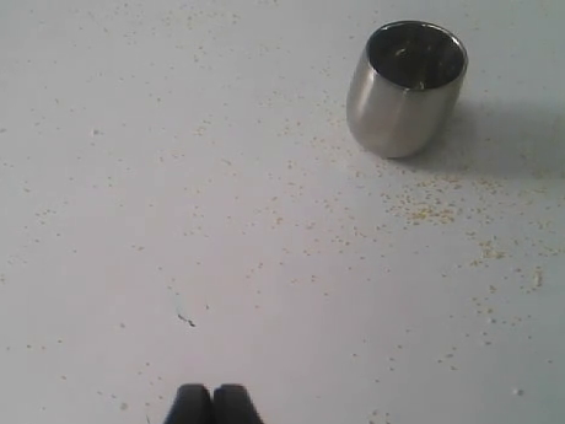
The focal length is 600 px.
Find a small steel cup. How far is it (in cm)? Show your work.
Pixel: (396, 103)
Opposite edges: (355, 73), (453, 105)
Span in pixels = √((453 − 355)² + (105 − 73)²) = 103 px
True span ≈ 6.9 cm
Depth = focal length × true span / span in pixels = 600 × 6.9 / 103 = 40.2 cm
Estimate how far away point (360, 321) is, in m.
0.396
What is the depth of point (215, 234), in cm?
43.3
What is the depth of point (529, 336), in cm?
38.6
